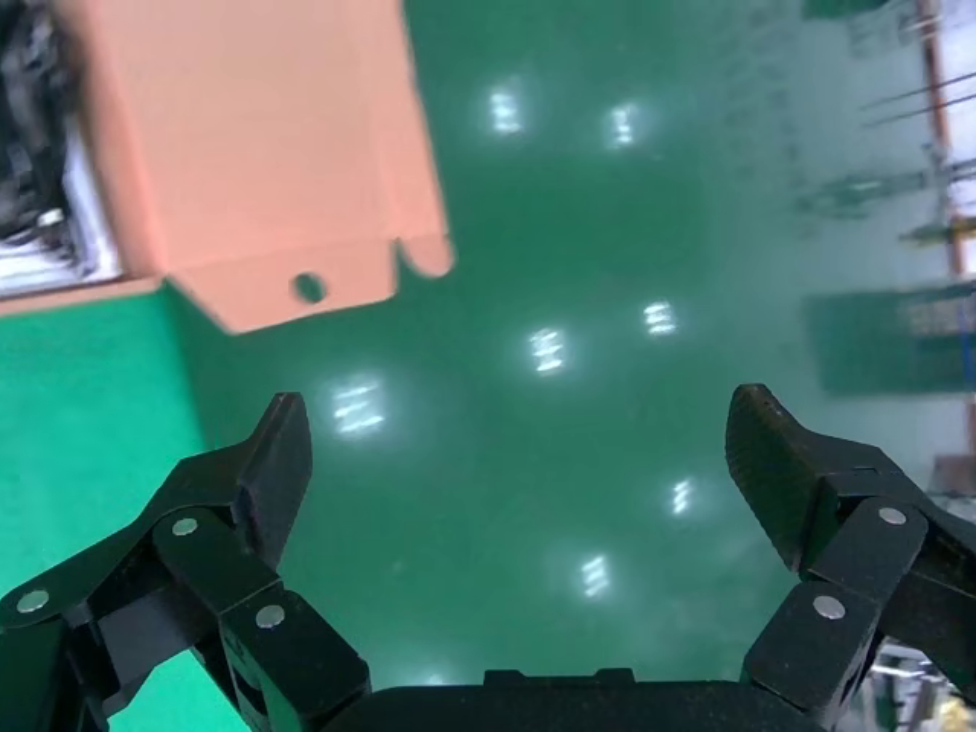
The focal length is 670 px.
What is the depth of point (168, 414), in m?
0.433
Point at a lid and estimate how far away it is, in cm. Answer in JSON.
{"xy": [252, 136], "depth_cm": 42.7}
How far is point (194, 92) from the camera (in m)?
0.402
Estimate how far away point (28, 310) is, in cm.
37.4
